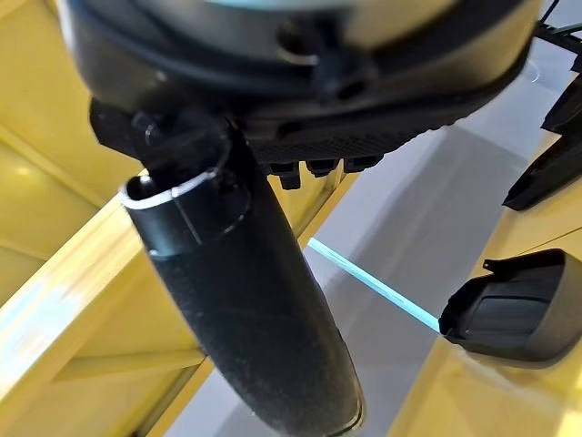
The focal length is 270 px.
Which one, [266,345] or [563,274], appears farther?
[563,274]

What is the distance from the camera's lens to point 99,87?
2.11 inches

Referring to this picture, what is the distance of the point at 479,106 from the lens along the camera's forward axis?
0.202 ft

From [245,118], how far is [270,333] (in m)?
0.05

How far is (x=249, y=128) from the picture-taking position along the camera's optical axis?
0.196ft

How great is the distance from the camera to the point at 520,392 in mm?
290

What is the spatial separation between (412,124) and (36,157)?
1.924 feet

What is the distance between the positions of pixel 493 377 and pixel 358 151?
0.41m

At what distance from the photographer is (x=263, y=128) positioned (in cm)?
6.0

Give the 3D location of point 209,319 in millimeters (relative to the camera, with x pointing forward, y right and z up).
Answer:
(63, -18, -21)

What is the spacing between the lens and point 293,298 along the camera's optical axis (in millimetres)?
65

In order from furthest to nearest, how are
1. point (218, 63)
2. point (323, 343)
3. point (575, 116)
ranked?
point (575, 116), point (323, 343), point (218, 63)

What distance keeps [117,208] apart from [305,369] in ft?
0.60

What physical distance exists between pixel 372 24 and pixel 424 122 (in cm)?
2.6

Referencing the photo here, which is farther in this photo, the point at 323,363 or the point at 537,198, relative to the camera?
the point at 537,198

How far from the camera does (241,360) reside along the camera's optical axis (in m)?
0.07

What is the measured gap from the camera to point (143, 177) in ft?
0.20

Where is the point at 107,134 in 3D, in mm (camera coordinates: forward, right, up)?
(61, -40, 21)

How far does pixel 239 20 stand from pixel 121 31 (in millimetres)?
19

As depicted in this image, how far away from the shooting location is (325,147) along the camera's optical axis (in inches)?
2.71

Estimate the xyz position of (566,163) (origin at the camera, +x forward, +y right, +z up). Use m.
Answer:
(0.451, 0.458, 0.107)

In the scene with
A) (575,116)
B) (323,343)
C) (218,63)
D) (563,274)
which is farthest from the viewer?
(575,116)

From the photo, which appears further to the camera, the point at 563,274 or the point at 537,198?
the point at 537,198
